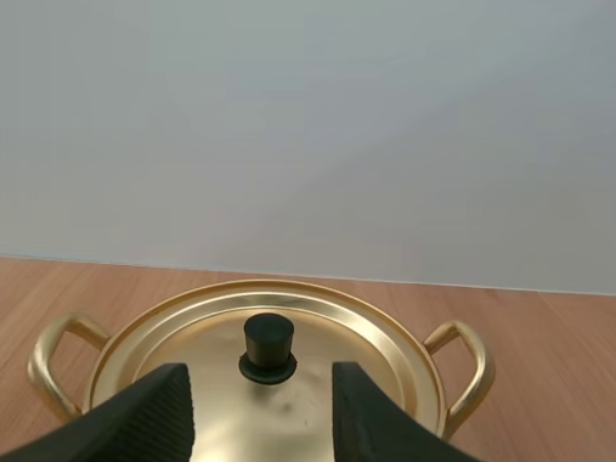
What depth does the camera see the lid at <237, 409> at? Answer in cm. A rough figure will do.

The depth is 20cm.

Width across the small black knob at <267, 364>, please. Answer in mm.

Approximately 20mm.

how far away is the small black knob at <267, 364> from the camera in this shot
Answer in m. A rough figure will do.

0.22m.

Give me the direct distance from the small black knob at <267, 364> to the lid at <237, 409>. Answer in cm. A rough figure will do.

Approximately 3cm.

